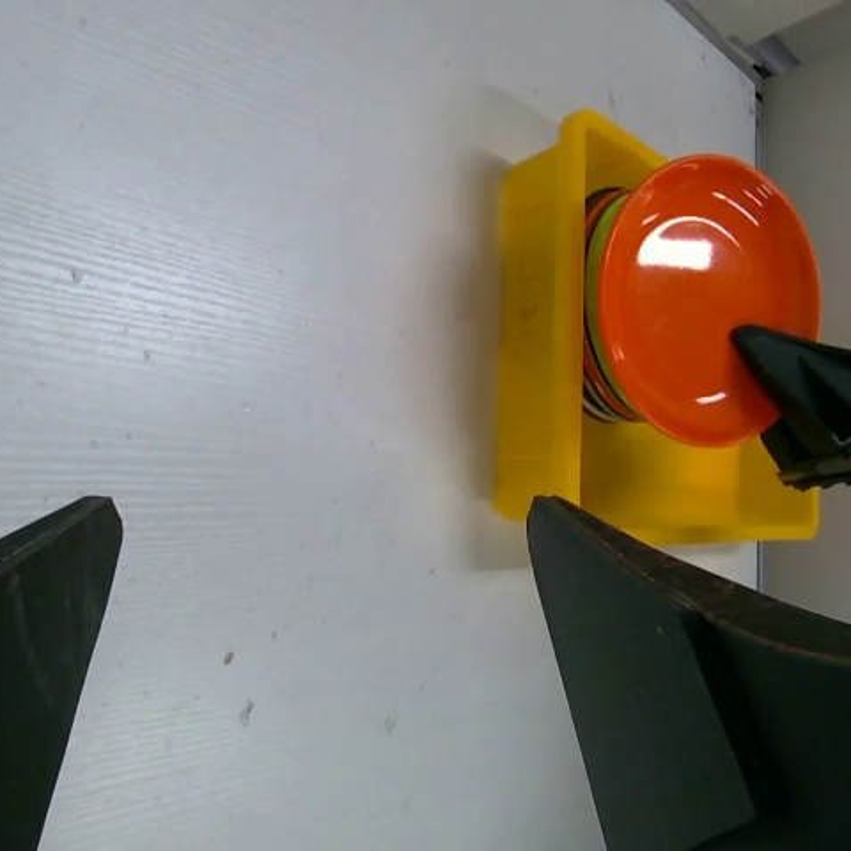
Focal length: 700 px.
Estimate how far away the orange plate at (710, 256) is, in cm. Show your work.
Real size ≈ 15.4 cm
Opposite edges: (709, 155), (709, 445)
Size in the image = 445 − 155 = 290 px
Depth = focal length × real size / size in the image = 700 × 15.4 / 290 = 37.2 cm
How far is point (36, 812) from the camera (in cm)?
11.2
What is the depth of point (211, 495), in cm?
30.1
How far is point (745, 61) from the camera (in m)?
0.671
